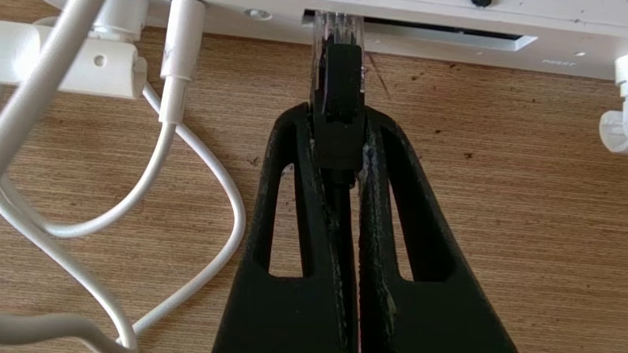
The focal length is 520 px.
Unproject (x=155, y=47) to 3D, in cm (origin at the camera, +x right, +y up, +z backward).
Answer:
(-5.2, 4.2, -16.4)

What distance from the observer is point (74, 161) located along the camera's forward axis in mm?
162

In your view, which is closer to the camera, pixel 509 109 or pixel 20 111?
pixel 20 111

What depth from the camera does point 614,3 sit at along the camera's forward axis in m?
0.132

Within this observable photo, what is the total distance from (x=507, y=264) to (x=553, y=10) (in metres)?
0.081

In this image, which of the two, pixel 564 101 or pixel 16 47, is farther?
pixel 564 101

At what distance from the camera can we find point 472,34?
14.7 cm

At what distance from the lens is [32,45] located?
0.132 meters

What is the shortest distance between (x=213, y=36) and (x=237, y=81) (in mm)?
17

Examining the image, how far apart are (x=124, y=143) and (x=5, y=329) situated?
0.105 metres

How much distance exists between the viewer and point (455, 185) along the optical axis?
17.0 cm

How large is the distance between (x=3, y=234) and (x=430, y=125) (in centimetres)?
14.1

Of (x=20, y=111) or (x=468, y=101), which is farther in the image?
(x=468, y=101)

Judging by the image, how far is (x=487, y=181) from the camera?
17.1 centimetres

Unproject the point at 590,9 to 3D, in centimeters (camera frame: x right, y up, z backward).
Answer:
(7.0, 4.3, -13.1)

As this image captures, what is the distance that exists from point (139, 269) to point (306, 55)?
3.44 inches

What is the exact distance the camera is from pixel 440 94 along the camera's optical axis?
0.171 meters

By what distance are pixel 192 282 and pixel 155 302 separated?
0.047ft

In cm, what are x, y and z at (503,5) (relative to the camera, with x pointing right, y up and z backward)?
(4.8, 4.3, -12.9)

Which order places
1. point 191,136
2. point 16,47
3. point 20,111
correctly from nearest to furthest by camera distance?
point 20,111 → point 16,47 → point 191,136

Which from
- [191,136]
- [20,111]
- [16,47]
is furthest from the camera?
[191,136]

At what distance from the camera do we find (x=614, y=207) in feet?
0.567

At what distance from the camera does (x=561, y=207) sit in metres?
0.172
